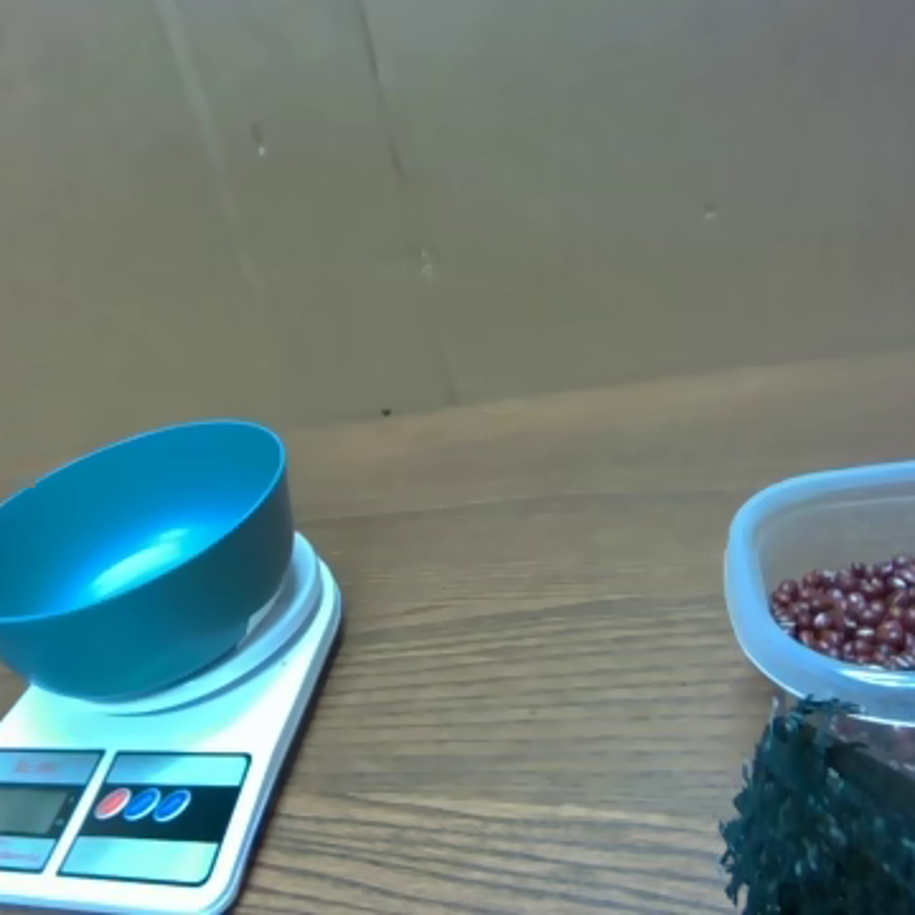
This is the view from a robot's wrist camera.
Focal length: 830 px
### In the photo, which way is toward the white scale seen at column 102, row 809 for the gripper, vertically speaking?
down

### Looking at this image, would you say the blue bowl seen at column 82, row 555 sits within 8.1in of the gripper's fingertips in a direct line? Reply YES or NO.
NO

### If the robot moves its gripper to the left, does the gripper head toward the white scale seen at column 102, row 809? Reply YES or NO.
YES

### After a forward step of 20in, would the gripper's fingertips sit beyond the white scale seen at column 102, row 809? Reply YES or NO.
YES

